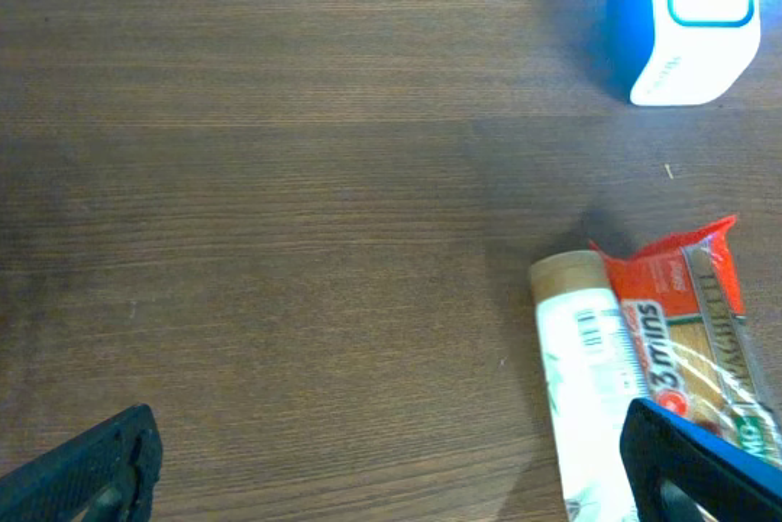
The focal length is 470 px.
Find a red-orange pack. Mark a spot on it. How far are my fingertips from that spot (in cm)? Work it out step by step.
Where the fingertips would meet: pixel (389, 428), depth ≈ 9.5 cm
Red-orange pack: pixel (674, 283), depth ≈ 28.9 cm
Ahead = object depth - fingertip depth = 28.9 - 9.5 = 19.4 cm
Right of the fingertips ≈ 17.4 cm
Down from the fingertips ≈ -2.1 cm
Total distance = √(ahead² + right² + down²) = √(19.4² + 17.4² + (-2.1)²) = 26.1 cm
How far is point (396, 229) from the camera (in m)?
0.341
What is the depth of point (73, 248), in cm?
31.3
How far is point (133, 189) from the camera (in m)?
0.333
